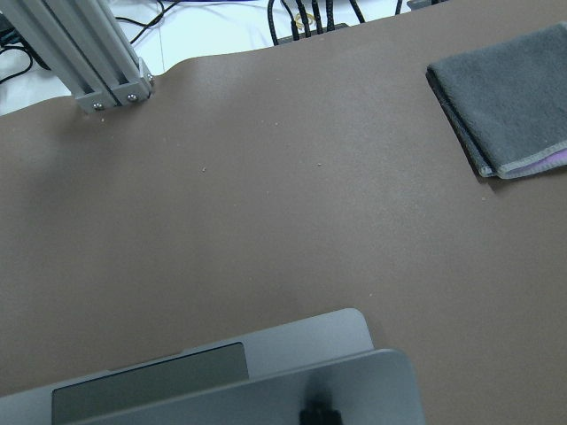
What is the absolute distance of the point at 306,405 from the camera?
0.240 metres

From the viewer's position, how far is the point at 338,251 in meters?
0.306

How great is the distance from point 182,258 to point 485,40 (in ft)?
1.075

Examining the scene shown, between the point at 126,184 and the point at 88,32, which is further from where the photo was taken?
the point at 126,184

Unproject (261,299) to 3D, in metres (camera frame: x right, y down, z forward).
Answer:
(-0.017, 0.064, 0.298)

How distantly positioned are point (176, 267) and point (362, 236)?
0.475 ft

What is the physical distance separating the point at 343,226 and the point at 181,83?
209mm

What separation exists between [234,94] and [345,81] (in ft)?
0.335

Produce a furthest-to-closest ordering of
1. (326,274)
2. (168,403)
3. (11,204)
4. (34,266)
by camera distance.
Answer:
1. (11,204)
2. (34,266)
3. (326,274)
4. (168,403)

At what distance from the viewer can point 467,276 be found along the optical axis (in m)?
0.287

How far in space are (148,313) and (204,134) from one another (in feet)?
0.527

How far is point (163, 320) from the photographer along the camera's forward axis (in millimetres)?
301

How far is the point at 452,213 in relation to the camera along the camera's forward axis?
12.09 inches

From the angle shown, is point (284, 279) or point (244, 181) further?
point (244, 181)

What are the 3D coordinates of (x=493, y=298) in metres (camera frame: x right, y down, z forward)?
(0.142, 0.060, 0.279)

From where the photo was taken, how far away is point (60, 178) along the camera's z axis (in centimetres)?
36.7

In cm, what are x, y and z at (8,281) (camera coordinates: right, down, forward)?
(-22.4, 5.7, 33.1)

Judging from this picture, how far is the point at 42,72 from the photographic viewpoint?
578mm

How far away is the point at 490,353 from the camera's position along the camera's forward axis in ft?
0.869

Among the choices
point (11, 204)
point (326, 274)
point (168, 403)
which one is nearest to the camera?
point (168, 403)

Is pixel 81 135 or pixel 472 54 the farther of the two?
pixel 81 135

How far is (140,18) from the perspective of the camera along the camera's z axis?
23.54 inches

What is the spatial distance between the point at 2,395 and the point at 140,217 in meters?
0.160
